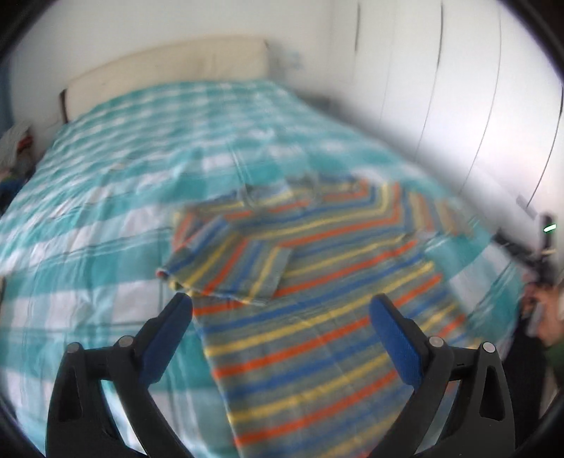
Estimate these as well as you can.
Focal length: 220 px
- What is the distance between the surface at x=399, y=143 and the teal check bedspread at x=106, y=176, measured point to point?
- 158.5 cm
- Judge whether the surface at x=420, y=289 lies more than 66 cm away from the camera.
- no
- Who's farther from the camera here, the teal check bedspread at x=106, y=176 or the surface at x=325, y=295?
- the teal check bedspread at x=106, y=176
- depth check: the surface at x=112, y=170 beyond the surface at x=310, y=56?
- no
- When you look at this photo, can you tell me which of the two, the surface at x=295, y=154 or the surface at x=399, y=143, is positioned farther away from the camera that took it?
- the surface at x=399, y=143
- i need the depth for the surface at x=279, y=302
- 26.6 cm
